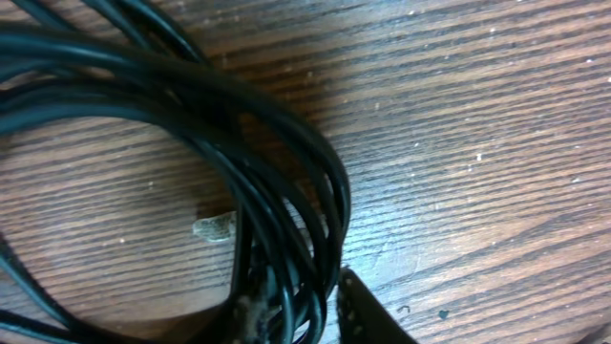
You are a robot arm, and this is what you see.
the surface at <494, 279> z distance from camera (centimetres):
12
the surface at <126, 313> → the surface at <226, 114> length (centimetres):
9
the surface at <205, 75> distance to camera (centimetres):
7
estimated depth of the surface at <226, 114> (centimetres):
8
